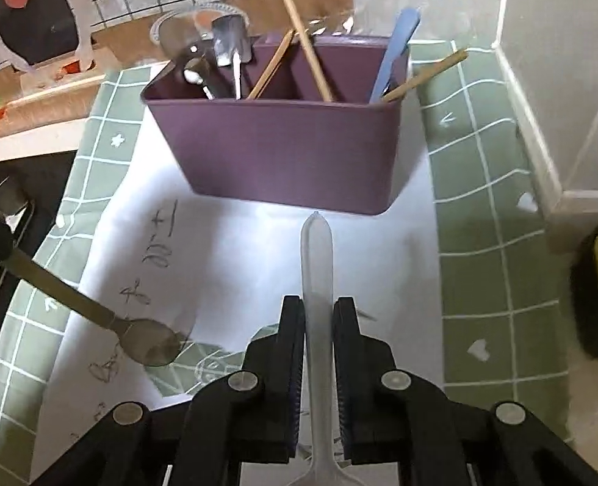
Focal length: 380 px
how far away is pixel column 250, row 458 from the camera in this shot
6.8cm.
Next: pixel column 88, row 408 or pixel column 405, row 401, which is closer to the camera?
Pixel column 405, row 401.
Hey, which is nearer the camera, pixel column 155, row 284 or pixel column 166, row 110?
Pixel column 166, row 110.
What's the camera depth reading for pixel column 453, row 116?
28.9cm.
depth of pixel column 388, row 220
28.1cm.
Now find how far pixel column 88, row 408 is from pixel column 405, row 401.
26.1cm.
